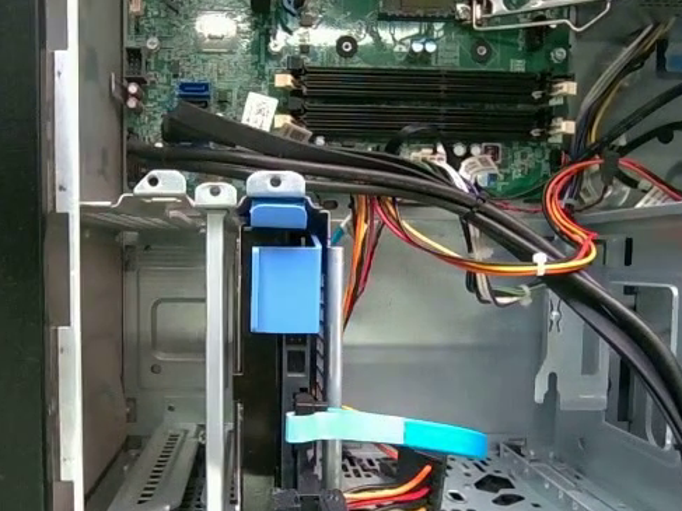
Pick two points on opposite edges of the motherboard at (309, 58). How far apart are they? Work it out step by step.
True span ~ 23.0 cm
Edges: (127, 42), (552, 80)
Apparent span = sqrt((552 - 127)**2 + (80 - 42)**2) = 427 px
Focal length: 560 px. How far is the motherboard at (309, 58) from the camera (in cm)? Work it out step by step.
Depth = focal length * true span / apparent span = 560 * 23.0 / 427 = 30.2 cm
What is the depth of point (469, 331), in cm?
33.2
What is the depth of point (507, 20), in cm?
30.0
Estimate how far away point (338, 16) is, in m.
0.300
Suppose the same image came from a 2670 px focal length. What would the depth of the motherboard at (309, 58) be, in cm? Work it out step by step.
Depth = focal length * true span / apparent span = 2670 * 23.0 / 427 = 143.8 cm
